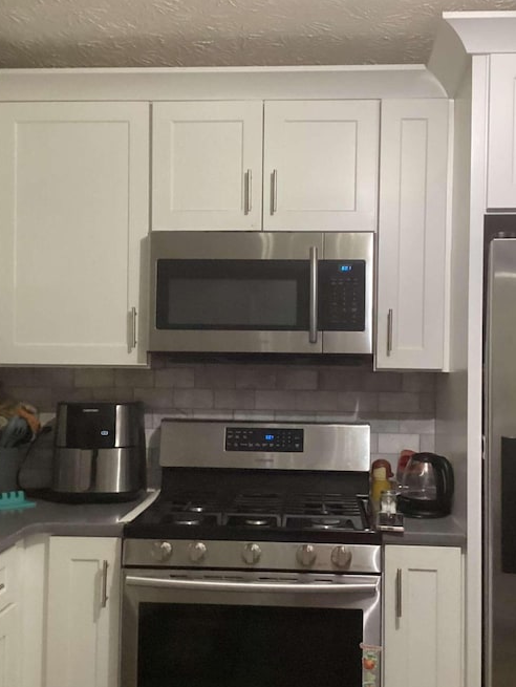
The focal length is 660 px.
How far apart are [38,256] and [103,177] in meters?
0.35

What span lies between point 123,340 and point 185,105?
32.4 inches

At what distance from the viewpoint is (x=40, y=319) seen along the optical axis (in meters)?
2.29

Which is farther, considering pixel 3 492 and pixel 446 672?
pixel 3 492

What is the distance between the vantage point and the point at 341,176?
7.25 feet

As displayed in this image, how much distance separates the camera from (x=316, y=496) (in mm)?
2336

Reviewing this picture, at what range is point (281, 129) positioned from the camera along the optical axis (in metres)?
2.23

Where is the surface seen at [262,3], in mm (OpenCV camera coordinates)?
(14, -945, 1861)

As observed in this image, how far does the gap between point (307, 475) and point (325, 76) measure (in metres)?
1.37

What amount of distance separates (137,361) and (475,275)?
113 centimetres

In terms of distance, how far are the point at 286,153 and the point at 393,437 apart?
3.63 ft

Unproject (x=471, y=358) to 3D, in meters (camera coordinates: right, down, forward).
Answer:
(0.61, 0.04, 1.88)

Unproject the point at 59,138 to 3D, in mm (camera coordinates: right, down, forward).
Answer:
(-681, -700, 2290)

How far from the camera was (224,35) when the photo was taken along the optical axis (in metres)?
2.05

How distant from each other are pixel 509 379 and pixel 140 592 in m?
1.22

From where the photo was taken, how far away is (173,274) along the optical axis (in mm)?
2208

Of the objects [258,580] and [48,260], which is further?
[48,260]

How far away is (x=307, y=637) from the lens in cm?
189

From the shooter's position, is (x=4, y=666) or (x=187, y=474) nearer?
(x=4, y=666)

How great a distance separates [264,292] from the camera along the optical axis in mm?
2197

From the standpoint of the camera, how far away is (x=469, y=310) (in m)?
1.91
